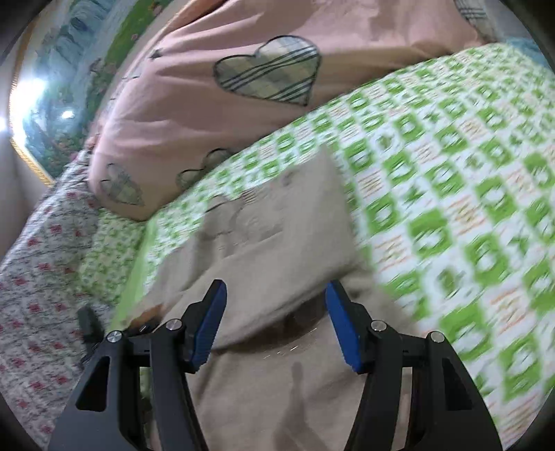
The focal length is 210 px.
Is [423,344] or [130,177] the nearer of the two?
[423,344]

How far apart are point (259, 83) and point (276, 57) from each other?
6.0cm

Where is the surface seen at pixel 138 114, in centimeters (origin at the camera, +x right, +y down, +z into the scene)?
(-31.7, -26.0, 36.1)

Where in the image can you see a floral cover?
(38, 278)

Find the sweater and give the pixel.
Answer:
(264, 243)

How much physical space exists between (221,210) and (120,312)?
0.492m

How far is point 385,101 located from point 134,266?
2.461 ft

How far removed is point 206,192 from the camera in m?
0.420

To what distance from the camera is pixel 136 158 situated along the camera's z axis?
0.447 metres

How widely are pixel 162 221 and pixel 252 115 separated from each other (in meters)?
0.376

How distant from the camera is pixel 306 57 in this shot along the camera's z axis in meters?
0.270

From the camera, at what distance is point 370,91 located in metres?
0.254

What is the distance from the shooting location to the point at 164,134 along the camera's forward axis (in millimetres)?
395

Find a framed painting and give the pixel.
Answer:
(45, 87)

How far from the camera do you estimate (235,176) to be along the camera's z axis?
384mm

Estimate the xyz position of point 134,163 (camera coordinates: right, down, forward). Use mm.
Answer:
(-385, -174, 461)

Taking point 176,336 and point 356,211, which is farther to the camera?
point 356,211

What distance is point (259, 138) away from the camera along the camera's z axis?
1.317ft

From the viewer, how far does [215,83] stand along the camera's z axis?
1.042 feet

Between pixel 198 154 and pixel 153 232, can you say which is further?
pixel 153 232
